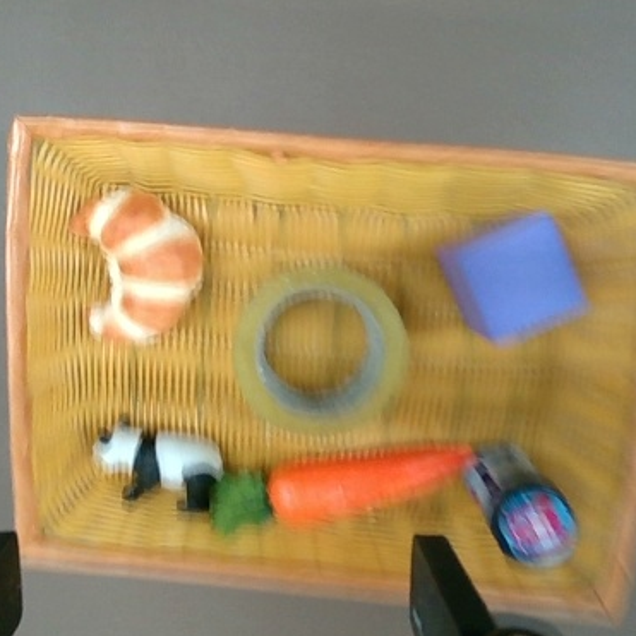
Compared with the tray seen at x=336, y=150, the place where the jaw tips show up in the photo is lower.
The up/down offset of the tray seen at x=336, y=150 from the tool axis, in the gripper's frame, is 143 mm up.
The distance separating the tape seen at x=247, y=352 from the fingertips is 267 mm.
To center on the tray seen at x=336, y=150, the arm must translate right.
